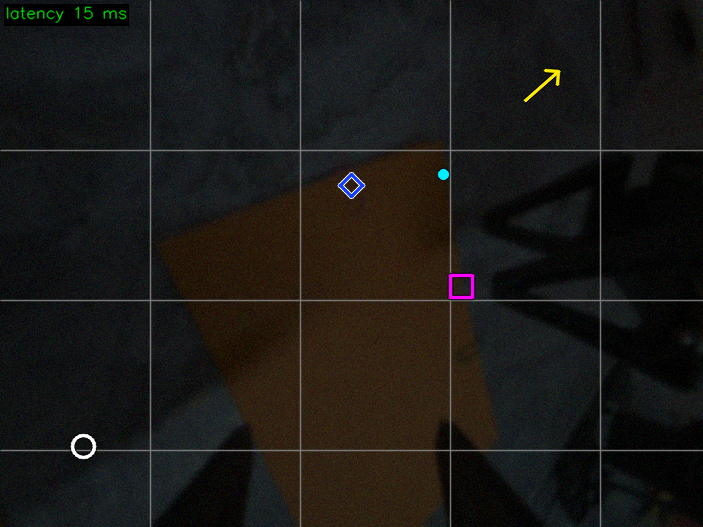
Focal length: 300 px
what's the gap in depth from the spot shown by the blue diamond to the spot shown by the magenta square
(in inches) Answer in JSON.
{"value_in": 2.0}
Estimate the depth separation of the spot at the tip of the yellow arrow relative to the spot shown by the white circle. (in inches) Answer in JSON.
{"value_in": 6.7}
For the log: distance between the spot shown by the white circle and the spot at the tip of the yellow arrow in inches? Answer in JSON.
{"value_in": 15.0}
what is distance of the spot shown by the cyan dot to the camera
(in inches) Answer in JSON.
{"value_in": 7.3}
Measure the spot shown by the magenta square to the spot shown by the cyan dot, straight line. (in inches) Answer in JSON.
{"value_in": 2.7}
